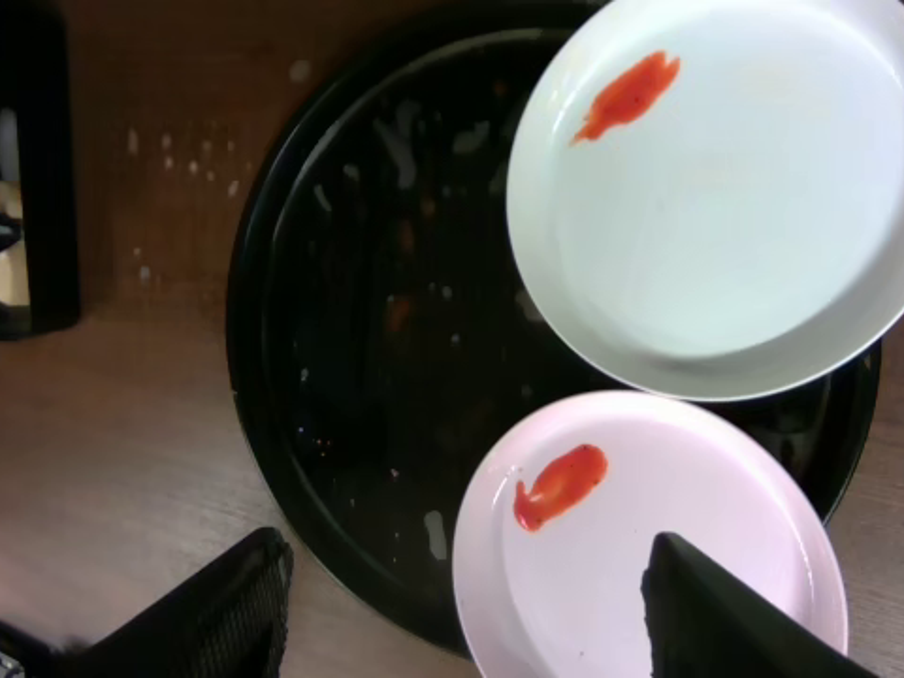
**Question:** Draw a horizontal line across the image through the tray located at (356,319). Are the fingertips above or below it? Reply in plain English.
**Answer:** In the image, the fingertips are below the tray located at (356,319).

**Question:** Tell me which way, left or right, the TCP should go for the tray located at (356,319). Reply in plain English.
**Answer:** To bring the tool in line with the tray located at (356,319), nudge it left.

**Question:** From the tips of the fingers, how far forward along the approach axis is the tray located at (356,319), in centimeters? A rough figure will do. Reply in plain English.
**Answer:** The fingertips would draw even with the tray located at (356,319) after a forward move of 28 centimeters.

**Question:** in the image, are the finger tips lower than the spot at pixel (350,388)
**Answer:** Yes.

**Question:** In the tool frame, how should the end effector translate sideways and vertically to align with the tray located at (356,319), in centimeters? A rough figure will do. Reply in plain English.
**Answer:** The sideways and vertical offset from the gripper's axis to the tray located at (356,319) is 7 centimeters left and 8 centimeters down.

